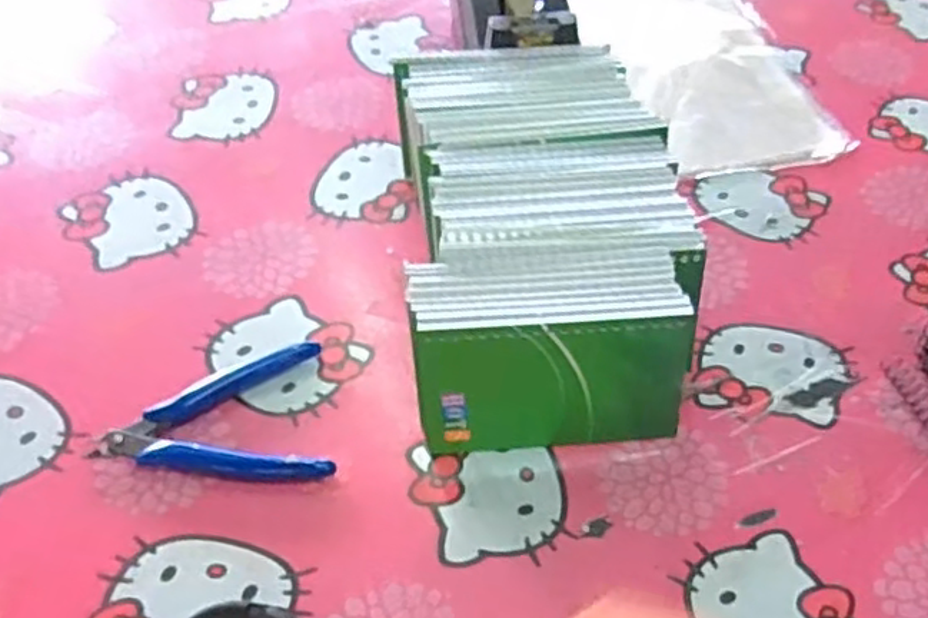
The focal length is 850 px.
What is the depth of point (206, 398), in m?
0.444
